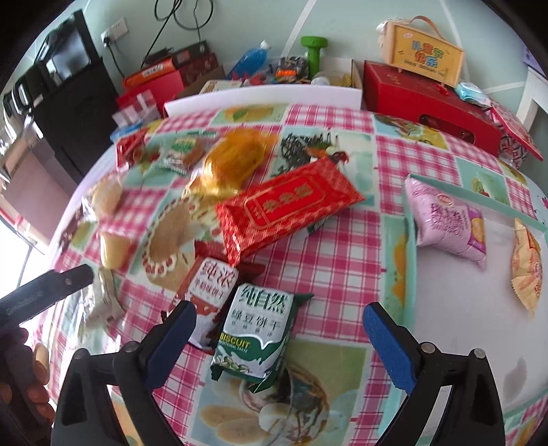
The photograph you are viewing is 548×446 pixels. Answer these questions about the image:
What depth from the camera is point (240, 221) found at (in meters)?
0.160

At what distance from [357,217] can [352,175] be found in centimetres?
5.7

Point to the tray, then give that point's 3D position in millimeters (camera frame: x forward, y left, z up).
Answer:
(456,192), at (163, -194, 54)

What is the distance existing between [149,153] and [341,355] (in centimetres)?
38.7

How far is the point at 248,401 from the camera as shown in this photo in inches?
4.89

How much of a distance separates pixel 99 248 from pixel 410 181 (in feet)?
1.231

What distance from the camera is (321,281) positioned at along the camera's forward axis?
166 millimetres

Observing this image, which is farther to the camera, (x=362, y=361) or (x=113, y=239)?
(x=113, y=239)

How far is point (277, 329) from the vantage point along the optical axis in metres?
0.127

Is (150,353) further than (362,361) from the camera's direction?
No

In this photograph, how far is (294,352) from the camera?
0.141m

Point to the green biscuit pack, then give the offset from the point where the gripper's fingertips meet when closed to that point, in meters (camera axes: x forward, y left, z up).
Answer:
[257, 329], offset (-0.001, 0.014, -0.021)

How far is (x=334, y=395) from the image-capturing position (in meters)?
0.119

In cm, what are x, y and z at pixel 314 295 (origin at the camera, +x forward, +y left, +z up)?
(16.1, -2.9, -4.2)

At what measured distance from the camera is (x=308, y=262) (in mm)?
176

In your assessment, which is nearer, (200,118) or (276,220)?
(276,220)

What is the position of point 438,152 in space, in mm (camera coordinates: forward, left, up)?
(210, -224, 124)

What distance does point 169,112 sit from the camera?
367mm

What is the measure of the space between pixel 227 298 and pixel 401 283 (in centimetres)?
14.1
